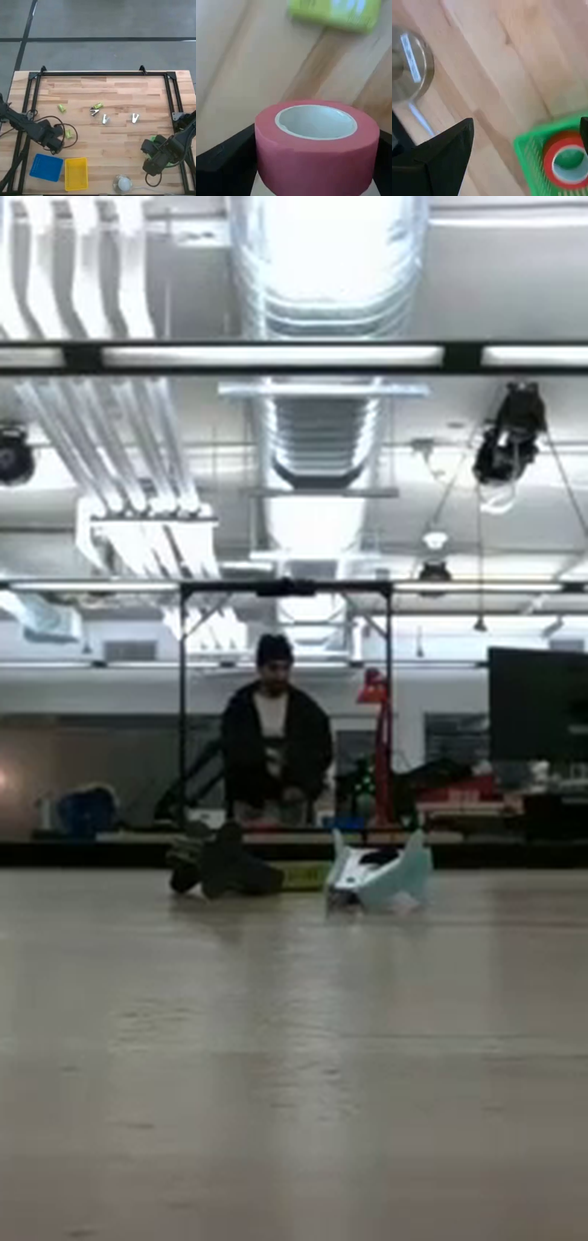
**Would the hand remain short of the red roll near 570,158 following a 10 centimeters forward move along its axis?**
no

**left or right of the jaws: the red roll near 570,158**
right

**In the image seen by the wrist camera, must the arm shift upward or downward to aim at the red roll near 570,158?**
down

